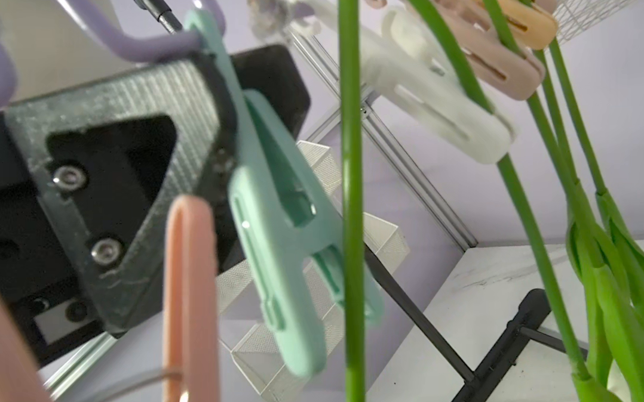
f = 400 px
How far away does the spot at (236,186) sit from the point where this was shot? 3.4 inches
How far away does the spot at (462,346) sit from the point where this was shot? 24.4 inches
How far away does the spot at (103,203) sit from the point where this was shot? 4.5 inches
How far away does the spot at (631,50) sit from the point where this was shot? 15.6 inches
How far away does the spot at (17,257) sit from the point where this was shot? 4.8 inches
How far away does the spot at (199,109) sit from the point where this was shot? 3.2 inches
